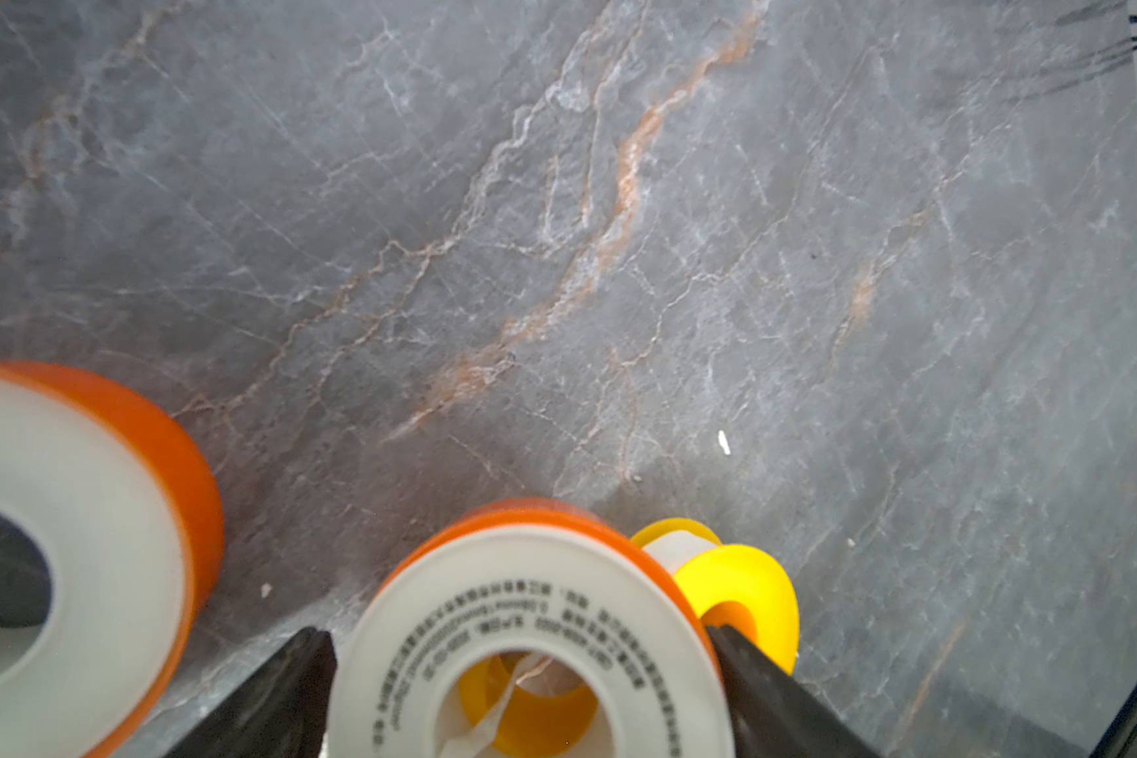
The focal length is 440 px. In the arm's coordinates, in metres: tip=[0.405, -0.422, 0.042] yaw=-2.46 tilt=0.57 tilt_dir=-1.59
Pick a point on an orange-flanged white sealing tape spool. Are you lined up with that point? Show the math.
Orange-flanged white sealing tape spool: pixel (528, 598)
Where the gripper would land: (472, 582)
Error right in the picture ≈ -0.006 m (measured in the arm's xy plane; from this camera angle, the point appears right of the landing spot)
Error up in the picture ≈ 0.021 m (measured in the arm's xy plane; from this camera angle, the point appears below the landing spot)
Picture right, in the arm's axes = (cos(yaw), sin(yaw)) = (cos(-2.46), sin(-2.46)) = (-0.777, -0.630)
Picture up, in the arm's axes = (-sin(yaw), cos(yaw)) = (0.630, -0.777)
Move = error right × picture right + error up × picture up = -0.006 × (-0.777, -0.630) + 0.021 × (0.630, -0.777) = (0.018, -0.013) m
Goal = tip + move = (0.405, -0.422) + (0.018, -0.013) = (0.423, -0.435) m
Distance to move = √(0.018² + (-0.013)²) = 0.022 m
Lined up (within 0.02 m)? 0.022 ≥ 0.02, so no
